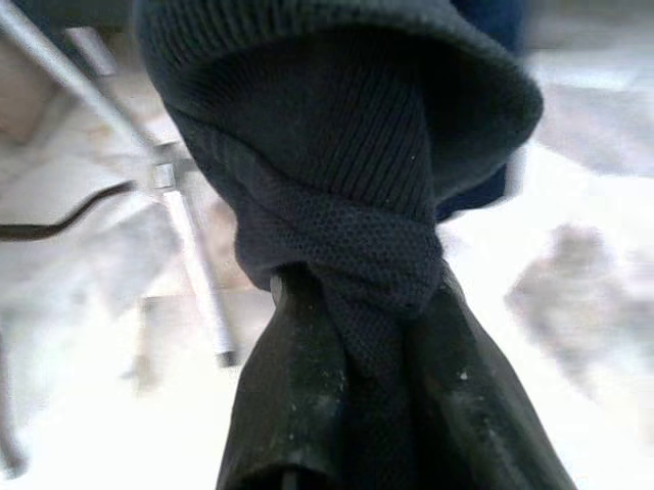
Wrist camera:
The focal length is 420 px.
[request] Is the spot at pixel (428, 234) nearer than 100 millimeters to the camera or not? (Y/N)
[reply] Y
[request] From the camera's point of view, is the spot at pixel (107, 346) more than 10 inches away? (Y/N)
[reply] Y
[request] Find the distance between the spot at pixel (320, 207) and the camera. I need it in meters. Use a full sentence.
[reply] Measured from the camera, the spot at pixel (320, 207) is 0.061 meters away.
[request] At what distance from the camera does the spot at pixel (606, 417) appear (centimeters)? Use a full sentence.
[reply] The distance between the lens and the spot at pixel (606, 417) is 70.5 centimeters.
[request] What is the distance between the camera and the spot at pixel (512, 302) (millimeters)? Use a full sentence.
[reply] Along the camera's viewing axis, the spot at pixel (512, 302) is 809 millimeters out.
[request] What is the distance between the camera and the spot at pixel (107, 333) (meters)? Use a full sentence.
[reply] Relative to the camera, the spot at pixel (107, 333) sits at a depth of 0.837 meters.
